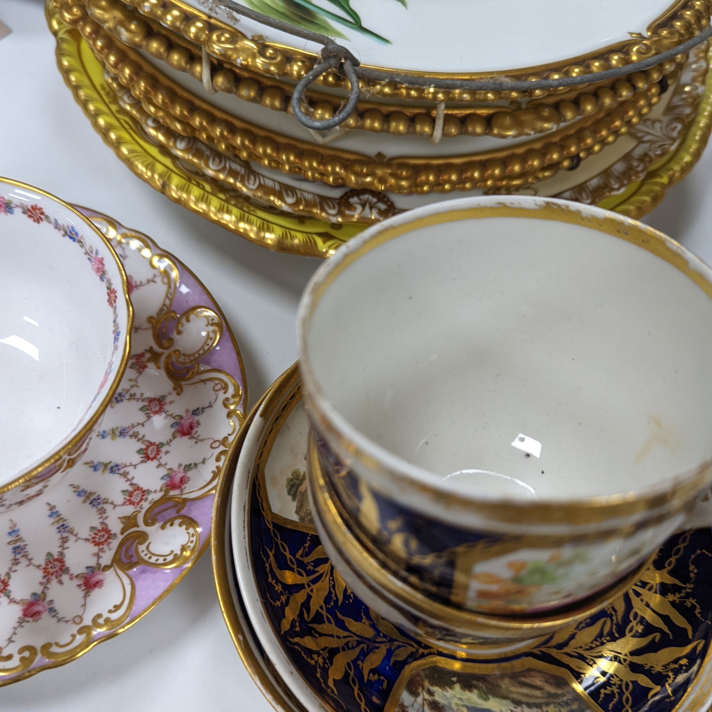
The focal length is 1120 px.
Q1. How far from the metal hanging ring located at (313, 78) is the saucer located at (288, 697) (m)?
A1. In the real scene, the saucer located at (288, 697) and the metal hanging ring located at (313, 78) are separated by 0.165 m, point to point.

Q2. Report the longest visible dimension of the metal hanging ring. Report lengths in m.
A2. The real-world length of the metal hanging ring comes to approximately 0.022 m.

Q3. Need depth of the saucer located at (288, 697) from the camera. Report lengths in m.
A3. From the lens, the saucer located at (288, 697) is about 0.291 m away.

